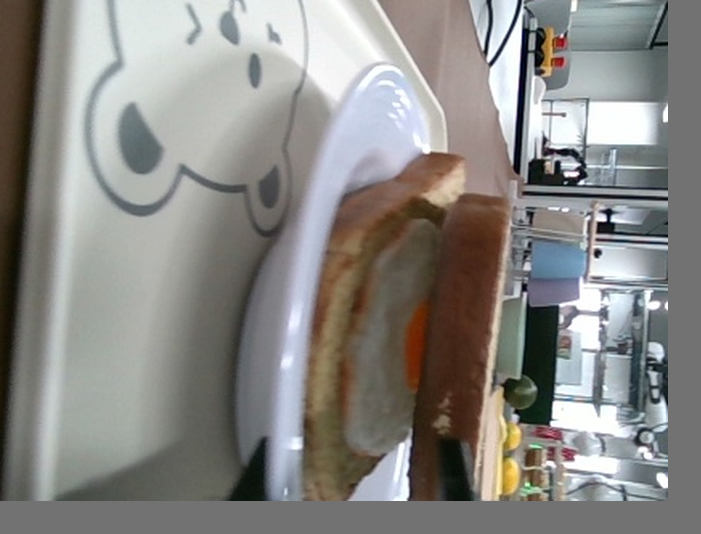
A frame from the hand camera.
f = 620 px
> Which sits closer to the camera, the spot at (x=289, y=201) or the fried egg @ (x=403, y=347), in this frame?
the fried egg @ (x=403, y=347)
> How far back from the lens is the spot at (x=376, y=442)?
19.1cm
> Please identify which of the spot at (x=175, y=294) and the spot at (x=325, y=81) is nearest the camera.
the spot at (x=175, y=294)
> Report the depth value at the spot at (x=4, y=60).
11.8cm
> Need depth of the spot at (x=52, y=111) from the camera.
12.7cm
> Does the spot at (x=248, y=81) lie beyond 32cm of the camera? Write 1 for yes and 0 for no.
0
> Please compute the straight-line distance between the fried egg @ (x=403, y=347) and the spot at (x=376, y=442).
3.1cm
